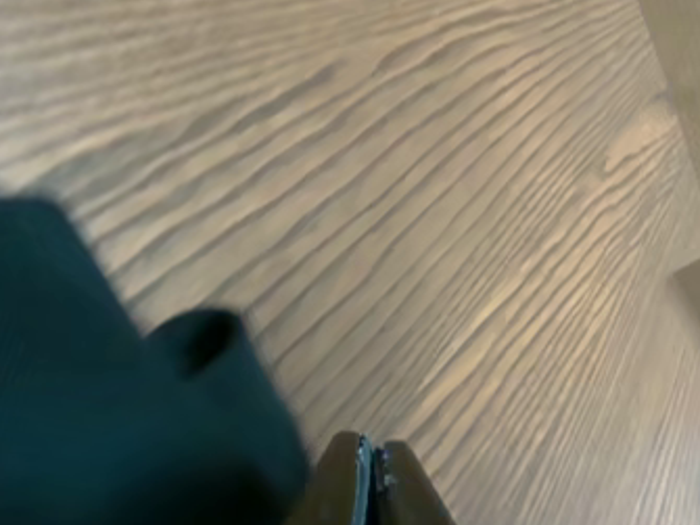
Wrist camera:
between the spot at pixel (x=575, y=277) and the spot at pixel (x=218, y=379) which is further from camera the spot at pixel (x=575, y=277)
The spot at pixel (x=460, y=293) is how far from the spot at pixel (x=218, y=379)? A rough figure will do. 13 cm
Of the spot at pixel (x=460, y=293) and the spot at pixel (x=611, y=266), which one is farther from the camera? the spot at pixel (x=611, y=266)
Camera distance of the spot at pixel (x=540, y=134)? A rough figure will do. 37 cm
From the spot at pixel (x=575, y=277), how far is the spot at pixel (x=540, y=134)? A rough figure will do. 8 cm
For this image, determine the depth of the spot at pixel (x=581, y=515). A rough figure will do. 33 cm
Q: distance between the spot at pixel (x=581, y=515) and the spot at pixel (x=611, y=266)? A rough figure will do. 16 cm
